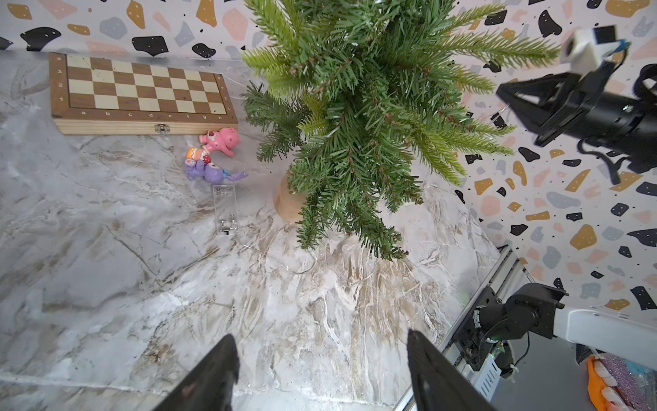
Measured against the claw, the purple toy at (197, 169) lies left.
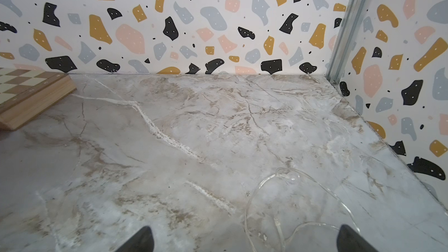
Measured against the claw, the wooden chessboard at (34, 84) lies left.
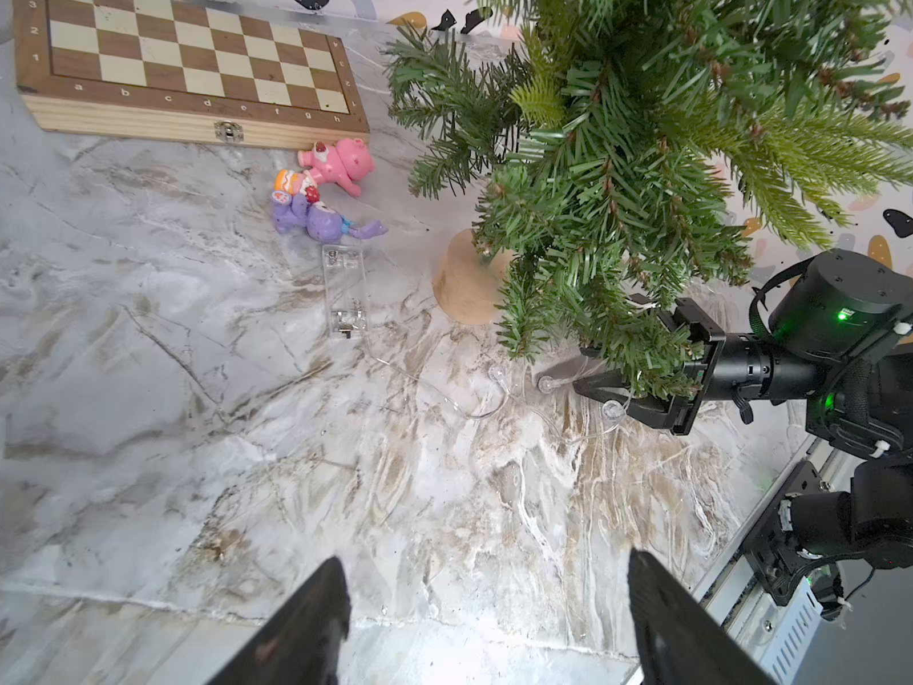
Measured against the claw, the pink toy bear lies left.
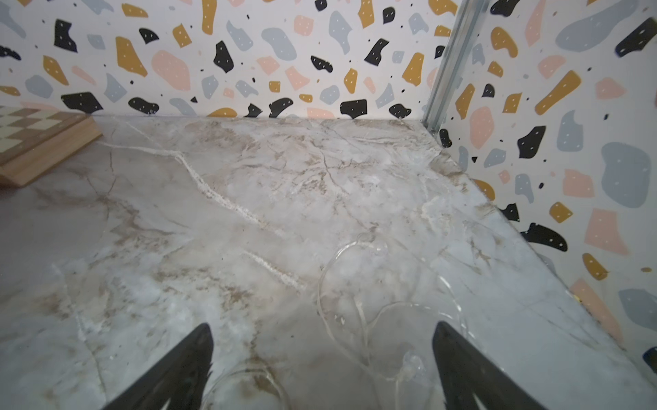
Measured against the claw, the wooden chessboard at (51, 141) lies left.
